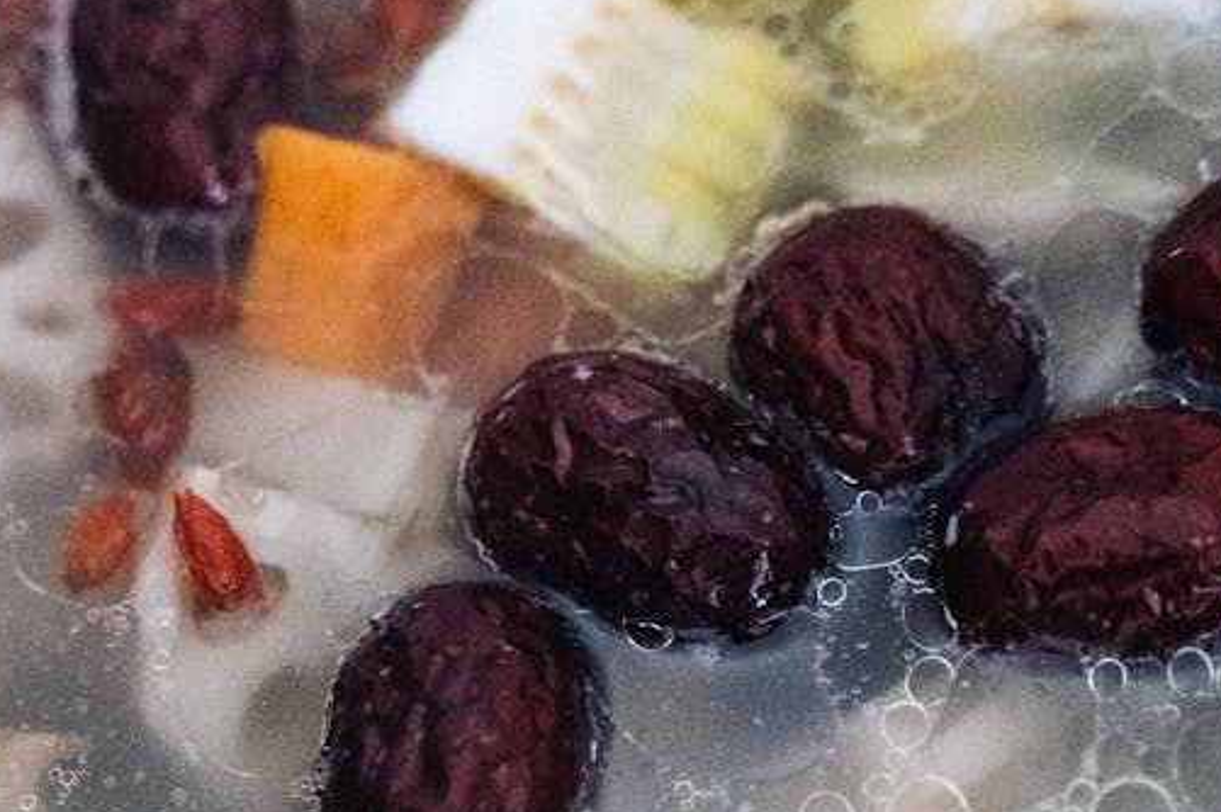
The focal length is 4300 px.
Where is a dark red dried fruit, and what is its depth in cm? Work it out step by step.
Location: (643, 494)
Endpoints: (475, 429), (816, 567)
Span in pixels = √((816 - 475)² + (567 - 429)²) = 368 px
Physical span ≈ 2.9 cm
Distance from the camera = focal length × physical span / span in pixels = 4300 × 2.9 / 368 = 33.9 cm
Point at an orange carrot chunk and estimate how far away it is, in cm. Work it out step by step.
Location: (351, 251)
Endpoints: (317, 370), (380, 149)
Span in pixels = √((380 - 317)² + (370 - 149)²) = 230 px
Physical span ≈ 1.9 cm
Distance from the camera = focal length × physical span / span in pixels = 4300 × 1.9 / 230 = 35.5 cm
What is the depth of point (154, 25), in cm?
35.9
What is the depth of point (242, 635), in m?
0.347
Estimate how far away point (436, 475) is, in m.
0.351
